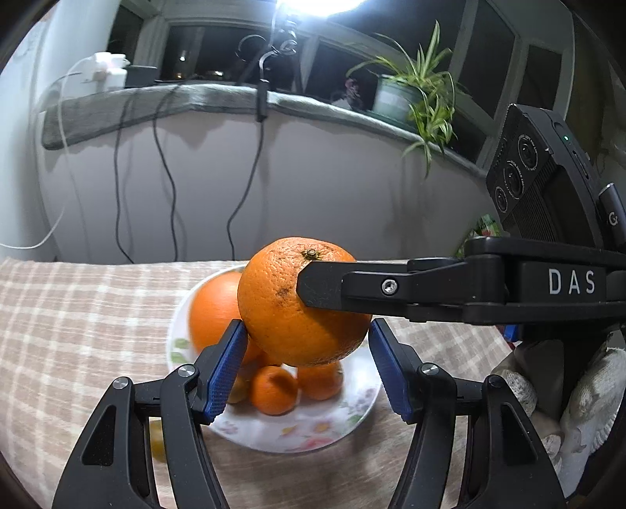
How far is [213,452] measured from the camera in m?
0.124

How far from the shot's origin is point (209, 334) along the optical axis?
0.470 ft

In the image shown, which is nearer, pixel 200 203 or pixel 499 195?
pixel 499 195

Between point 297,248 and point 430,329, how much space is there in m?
0.246

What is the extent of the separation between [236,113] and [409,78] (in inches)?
14.06

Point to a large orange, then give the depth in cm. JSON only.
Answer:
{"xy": [297, 304], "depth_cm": 10.5}

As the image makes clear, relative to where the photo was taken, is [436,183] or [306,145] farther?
[436,183]

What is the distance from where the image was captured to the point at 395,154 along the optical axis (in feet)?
1.442

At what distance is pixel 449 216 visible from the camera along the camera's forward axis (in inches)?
24.43

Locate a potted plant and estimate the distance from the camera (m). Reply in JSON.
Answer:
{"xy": [414, 98], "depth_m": 0.394}

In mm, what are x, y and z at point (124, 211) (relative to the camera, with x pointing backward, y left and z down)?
(-343, 341, -91)

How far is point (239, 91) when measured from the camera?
28.6 cm

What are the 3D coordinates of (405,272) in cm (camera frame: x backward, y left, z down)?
(-7.8, -3.3, 0.4)

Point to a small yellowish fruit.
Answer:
[157,442]

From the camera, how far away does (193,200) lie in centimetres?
38.5

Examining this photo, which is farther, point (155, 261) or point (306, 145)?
point (155, 261)

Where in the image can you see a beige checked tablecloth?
[78,333]

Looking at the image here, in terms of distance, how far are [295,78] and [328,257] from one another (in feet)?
1.363

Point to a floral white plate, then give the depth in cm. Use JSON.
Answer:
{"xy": [313, 434], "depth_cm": 13.3}

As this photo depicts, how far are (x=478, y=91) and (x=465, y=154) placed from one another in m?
0.528

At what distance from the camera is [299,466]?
0.429ft

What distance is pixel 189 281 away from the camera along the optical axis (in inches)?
9.53
